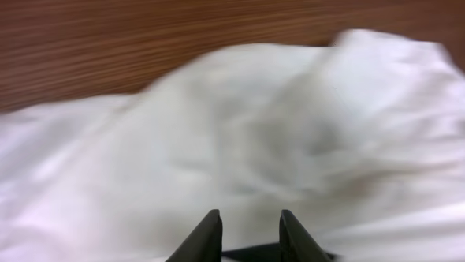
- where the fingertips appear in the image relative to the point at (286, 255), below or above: above
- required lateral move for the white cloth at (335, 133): right
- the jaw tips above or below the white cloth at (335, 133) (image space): below
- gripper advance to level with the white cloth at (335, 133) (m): 0.088
